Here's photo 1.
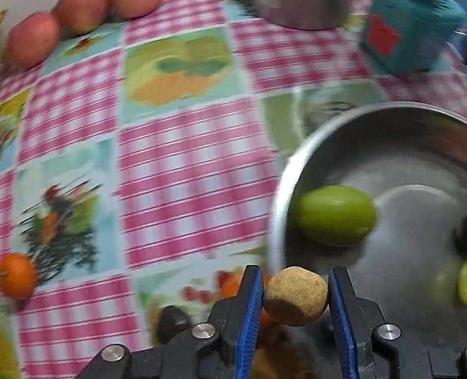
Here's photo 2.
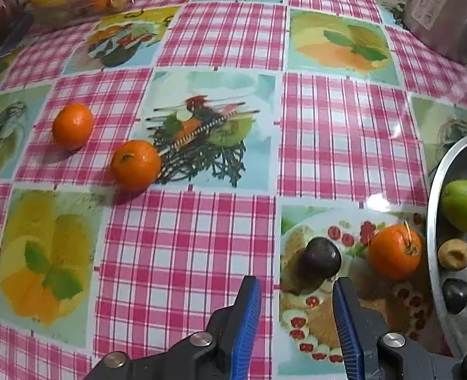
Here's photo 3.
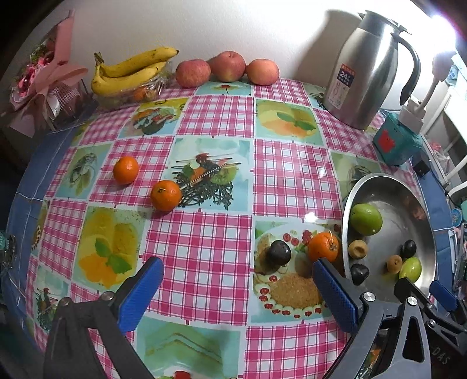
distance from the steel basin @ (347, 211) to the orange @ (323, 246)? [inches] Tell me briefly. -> 2.2 in or so.
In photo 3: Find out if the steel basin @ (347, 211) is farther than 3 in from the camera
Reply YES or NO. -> YES
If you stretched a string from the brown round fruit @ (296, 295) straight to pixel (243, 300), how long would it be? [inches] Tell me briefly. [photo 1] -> About 0.9 in.
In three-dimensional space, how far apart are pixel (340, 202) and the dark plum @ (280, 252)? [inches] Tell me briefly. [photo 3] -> Around 4.8 in, point to point.
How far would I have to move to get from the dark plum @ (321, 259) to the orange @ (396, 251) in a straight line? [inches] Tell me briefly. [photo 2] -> About 1.9 in, straight-line.
